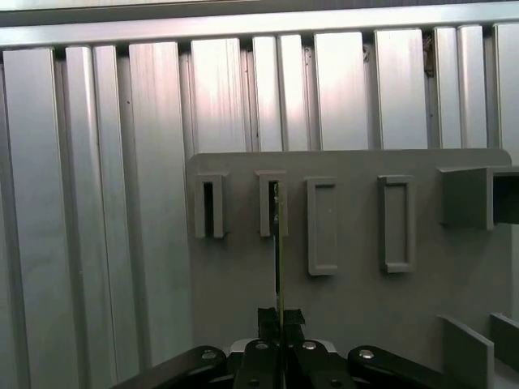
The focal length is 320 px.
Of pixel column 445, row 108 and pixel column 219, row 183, pixel column 219, row 183 is higher.
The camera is 20.7 centimetres above the work surface.
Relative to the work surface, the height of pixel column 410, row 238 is 2.0 centimetres.
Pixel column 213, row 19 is 0.0 centimetres above the work surface.
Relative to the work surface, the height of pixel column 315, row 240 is 1.8 centimetres.
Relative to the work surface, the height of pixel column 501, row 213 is 1.5 centimetres.
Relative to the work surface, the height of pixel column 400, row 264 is 1.9 centimetres.
